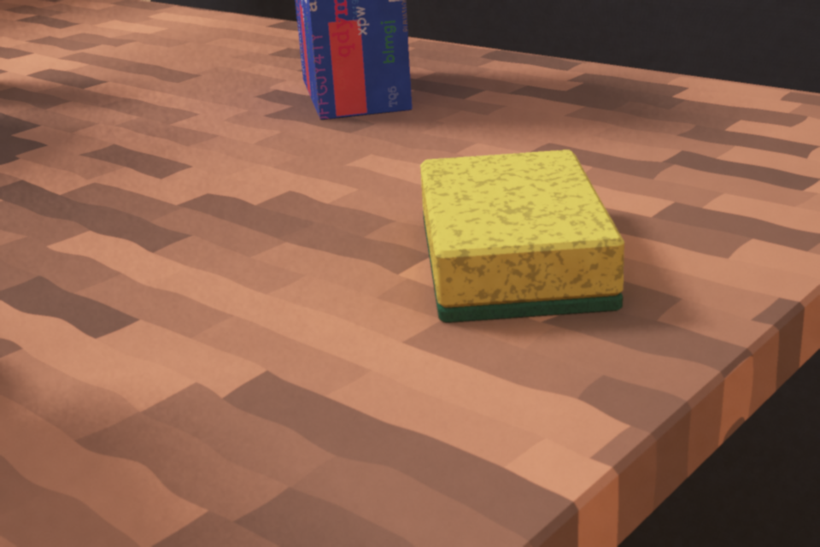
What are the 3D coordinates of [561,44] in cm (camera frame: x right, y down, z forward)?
(13.3, -20.1, 99.0)

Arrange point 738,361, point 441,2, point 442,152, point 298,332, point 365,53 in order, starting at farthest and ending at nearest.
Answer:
point 441,2 > point 365,53 > point 442,152 > point 298,332 > point 738,361

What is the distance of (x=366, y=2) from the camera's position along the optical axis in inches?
25.22

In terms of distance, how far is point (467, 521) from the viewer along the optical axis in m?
0.309

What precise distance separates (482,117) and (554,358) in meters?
0.288

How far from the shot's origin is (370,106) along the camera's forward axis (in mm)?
666

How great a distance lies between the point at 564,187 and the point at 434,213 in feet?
0.188

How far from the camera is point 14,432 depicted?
1.196 feet

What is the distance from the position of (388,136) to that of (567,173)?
0.582ft

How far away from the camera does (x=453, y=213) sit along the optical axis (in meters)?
0.439

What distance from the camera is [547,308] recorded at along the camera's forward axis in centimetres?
41.6

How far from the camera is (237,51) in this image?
83.7cm

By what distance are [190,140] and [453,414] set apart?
337 millimetres

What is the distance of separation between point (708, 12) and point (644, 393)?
0.601 meters

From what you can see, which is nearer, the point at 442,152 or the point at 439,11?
the point at 442,152

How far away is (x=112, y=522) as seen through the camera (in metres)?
0.318

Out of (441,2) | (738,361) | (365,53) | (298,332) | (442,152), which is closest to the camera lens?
(738,361)

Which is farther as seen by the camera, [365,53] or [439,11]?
[439,11]

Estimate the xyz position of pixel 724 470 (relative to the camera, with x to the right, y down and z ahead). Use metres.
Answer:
(0.290, 0.182, 1.037)

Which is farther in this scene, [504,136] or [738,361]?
[504,136]

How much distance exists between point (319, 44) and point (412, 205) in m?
0.162

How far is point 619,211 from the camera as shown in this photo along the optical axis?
19.99 inches

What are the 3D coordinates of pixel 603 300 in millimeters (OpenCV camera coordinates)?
(72, 10, 416)
